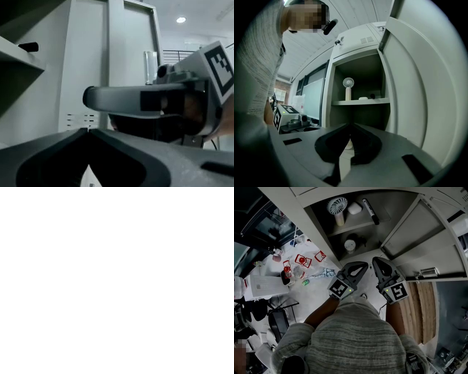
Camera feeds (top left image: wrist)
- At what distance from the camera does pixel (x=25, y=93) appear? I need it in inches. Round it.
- That's 10 in.
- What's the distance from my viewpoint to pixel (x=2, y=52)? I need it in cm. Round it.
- Close to 12 cm.
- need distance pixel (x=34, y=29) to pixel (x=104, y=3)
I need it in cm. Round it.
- Best guess: 21 cm.
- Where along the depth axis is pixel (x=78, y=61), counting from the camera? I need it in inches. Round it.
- 10 in or so.
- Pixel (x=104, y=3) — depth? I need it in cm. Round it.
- That's 29 cm.
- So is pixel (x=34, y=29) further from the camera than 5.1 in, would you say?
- Yes
